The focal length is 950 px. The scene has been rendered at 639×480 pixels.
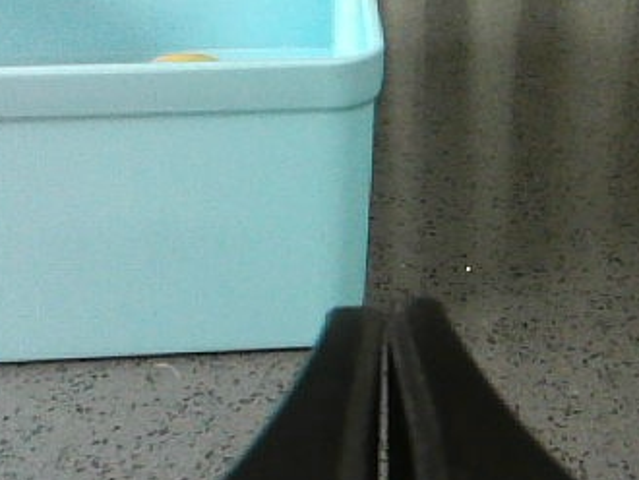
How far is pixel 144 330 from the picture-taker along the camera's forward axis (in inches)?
12.30

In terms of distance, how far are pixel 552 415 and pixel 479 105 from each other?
244mm

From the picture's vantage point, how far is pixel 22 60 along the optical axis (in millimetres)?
573

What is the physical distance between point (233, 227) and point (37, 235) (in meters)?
0.057

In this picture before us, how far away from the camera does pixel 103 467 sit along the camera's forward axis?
28.4 centimetres

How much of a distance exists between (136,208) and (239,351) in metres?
0.064

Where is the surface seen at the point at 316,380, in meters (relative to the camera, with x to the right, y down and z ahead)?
(0.000, 0.014, 0.095)

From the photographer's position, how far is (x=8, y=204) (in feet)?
0.940

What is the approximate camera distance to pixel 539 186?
1.359 feet

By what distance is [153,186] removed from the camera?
0.281 metres

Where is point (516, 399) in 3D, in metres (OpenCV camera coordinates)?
(0.061, 0.049, 0.297)

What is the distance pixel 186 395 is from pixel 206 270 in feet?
0.130

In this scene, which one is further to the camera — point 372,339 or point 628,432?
point 628,432

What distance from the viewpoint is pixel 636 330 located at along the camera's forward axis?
32.1 cm

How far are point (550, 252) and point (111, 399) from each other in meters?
0.169

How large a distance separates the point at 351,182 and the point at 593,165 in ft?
0.622

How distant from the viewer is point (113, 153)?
0.275 metres

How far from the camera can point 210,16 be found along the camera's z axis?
0.564 metres

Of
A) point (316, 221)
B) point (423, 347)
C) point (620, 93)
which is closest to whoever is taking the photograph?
point (423, 347)

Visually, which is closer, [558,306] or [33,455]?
[33,455]

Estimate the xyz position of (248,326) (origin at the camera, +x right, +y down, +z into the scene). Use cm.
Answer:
(-2.2, 2.7, 31.0)

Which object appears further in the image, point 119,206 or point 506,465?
point 119,206

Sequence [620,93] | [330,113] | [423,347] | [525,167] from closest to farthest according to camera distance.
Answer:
[423,347] → [330,113] → [525,167] → [620,93]
